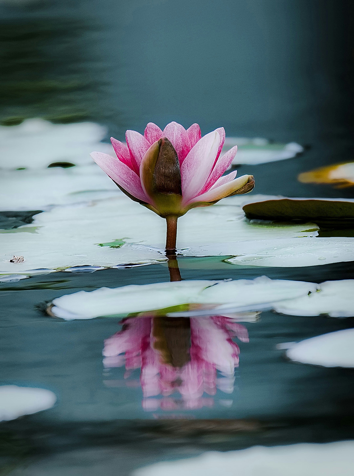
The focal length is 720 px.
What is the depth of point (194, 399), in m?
0.29
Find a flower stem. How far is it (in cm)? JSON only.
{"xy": [171, 234], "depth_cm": 52.2}
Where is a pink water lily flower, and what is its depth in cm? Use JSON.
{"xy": [173, 170], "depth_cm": 46.5}
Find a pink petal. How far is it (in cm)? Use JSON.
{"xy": [199, 165], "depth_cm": 47.4}
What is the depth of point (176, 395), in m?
0.30
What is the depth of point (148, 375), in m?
0.31
